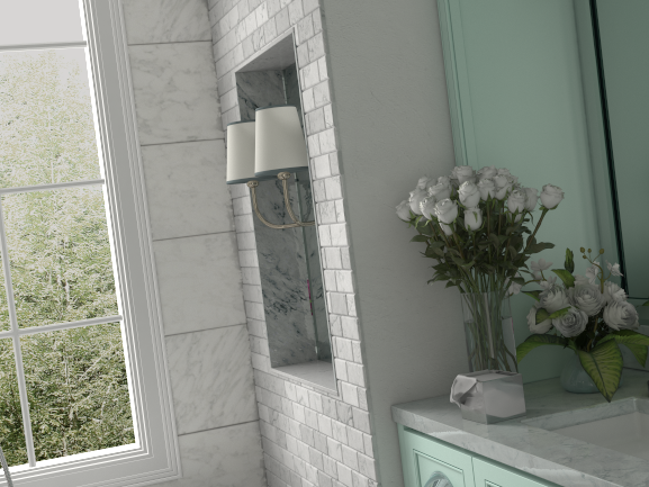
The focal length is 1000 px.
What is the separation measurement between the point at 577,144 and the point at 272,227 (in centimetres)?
108

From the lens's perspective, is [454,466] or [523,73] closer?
[454,466]

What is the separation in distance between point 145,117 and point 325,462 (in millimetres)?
1493

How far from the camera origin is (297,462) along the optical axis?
11.5ft

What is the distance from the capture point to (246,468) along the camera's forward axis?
12.8ft

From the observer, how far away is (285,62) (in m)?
3.53

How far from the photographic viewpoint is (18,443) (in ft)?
27.9

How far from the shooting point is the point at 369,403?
279 cm

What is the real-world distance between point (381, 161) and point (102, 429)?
655 cm

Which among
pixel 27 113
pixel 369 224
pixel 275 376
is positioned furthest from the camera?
pixel 27 113

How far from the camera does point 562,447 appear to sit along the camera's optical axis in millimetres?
2132

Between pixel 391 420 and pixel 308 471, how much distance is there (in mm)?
688

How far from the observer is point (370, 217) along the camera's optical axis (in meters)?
2.80

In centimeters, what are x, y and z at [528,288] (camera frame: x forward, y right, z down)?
(290, 59, 13)

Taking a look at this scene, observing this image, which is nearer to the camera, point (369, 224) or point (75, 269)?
point (369, 224)

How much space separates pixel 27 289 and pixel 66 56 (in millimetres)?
2041

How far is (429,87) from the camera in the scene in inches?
113

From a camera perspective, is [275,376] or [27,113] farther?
[27,113]

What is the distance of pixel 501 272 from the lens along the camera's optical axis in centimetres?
262

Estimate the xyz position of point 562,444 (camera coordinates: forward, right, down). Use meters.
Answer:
(2.15, 0.52, 0.44)

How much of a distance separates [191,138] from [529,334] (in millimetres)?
1612

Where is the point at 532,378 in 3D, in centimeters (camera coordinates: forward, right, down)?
(290, 61, 39)

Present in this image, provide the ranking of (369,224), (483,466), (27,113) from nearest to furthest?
(483,466), (369,224), (27,113)
